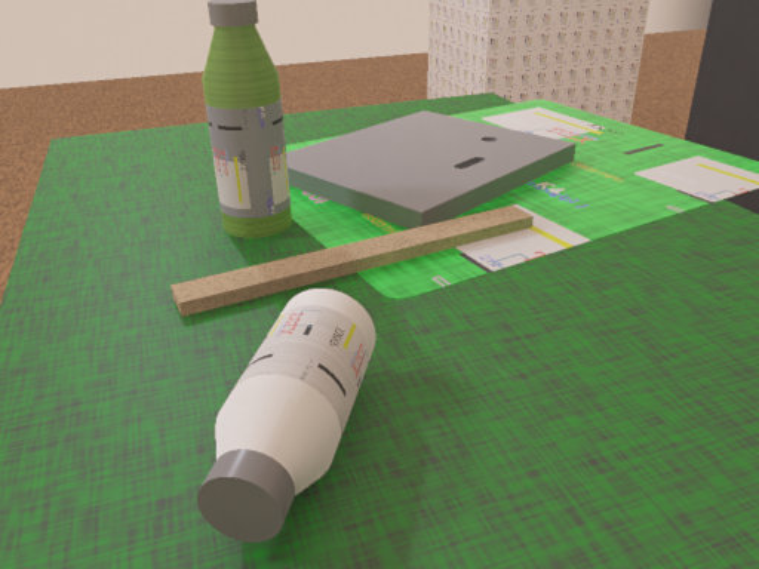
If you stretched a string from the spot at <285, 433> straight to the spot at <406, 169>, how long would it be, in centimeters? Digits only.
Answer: 34
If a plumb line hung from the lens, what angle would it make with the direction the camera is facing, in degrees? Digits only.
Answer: 61
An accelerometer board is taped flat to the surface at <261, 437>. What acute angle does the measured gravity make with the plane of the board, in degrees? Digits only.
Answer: 64
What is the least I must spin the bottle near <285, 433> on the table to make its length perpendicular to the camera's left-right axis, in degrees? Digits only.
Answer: 12
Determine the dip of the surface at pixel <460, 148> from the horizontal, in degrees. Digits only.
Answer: 0
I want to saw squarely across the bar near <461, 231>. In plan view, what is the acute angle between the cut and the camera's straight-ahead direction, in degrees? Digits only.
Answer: 27
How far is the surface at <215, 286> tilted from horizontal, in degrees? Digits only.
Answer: 2
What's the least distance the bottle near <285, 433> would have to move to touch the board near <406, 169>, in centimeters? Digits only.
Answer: 17
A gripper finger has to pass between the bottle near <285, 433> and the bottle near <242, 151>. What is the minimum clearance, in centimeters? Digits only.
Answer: 16
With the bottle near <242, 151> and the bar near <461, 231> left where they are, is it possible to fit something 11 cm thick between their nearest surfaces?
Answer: no
